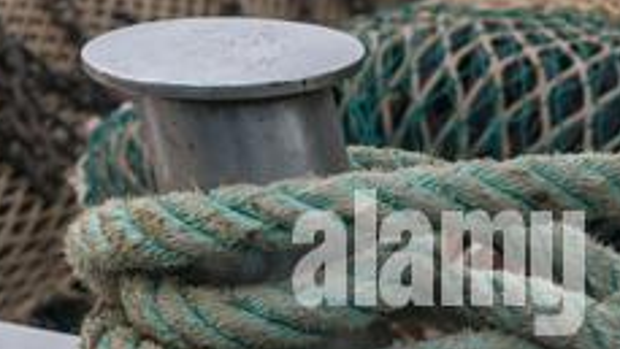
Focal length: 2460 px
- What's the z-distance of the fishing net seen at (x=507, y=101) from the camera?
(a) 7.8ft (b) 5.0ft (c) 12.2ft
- (a) 7.8ft
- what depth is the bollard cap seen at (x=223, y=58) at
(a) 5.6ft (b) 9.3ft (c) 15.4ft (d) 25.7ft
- (a) 5.6ft
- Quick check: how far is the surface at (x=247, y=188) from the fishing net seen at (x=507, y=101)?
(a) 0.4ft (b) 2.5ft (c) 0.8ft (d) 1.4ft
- (b) 2.5ft
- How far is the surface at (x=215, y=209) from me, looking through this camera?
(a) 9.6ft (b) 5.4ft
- (b) 5.4ft
